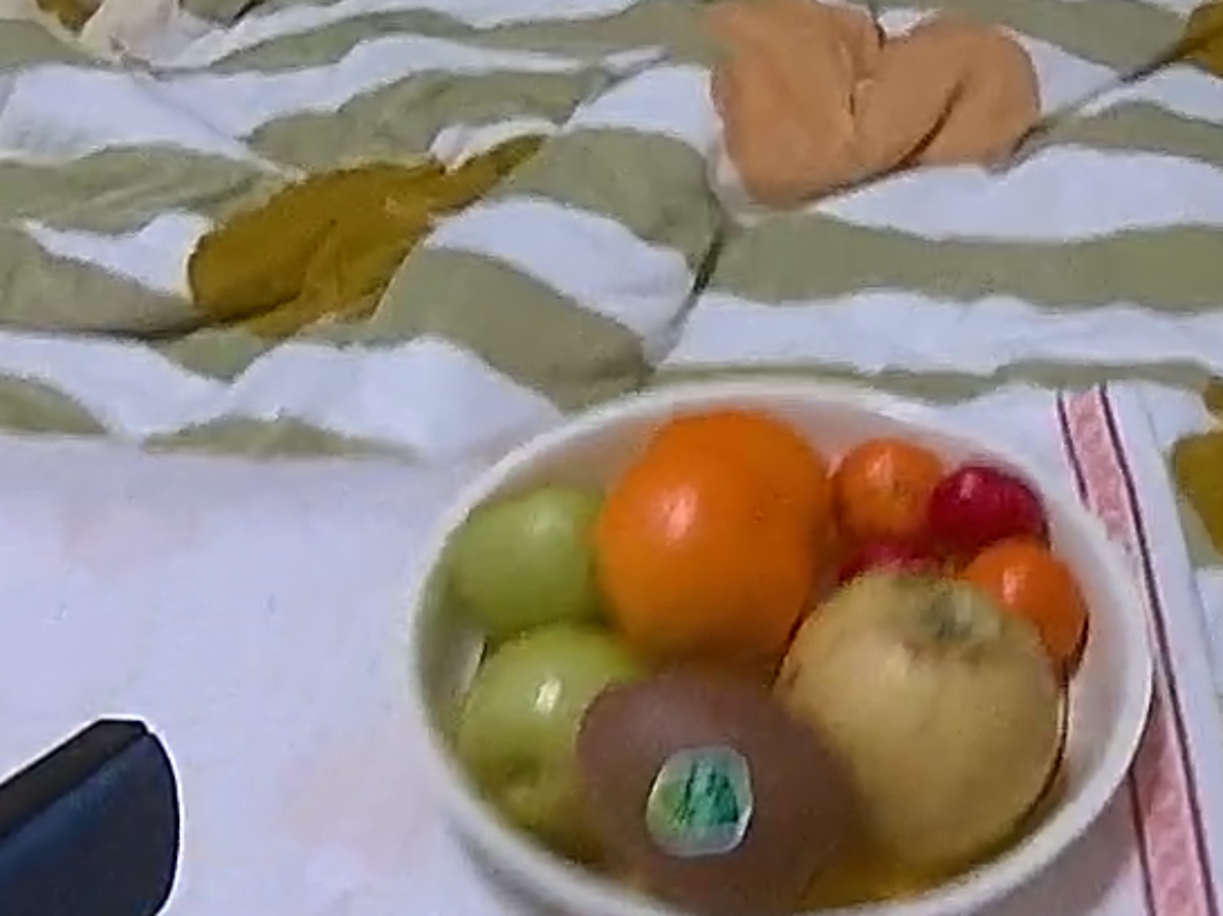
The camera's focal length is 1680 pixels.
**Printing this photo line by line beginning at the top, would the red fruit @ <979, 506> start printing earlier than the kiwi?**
yes

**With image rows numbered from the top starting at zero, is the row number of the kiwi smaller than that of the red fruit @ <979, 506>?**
no

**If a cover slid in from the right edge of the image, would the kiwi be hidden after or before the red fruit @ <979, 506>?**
after

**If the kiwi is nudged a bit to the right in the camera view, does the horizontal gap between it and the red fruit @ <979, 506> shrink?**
yes

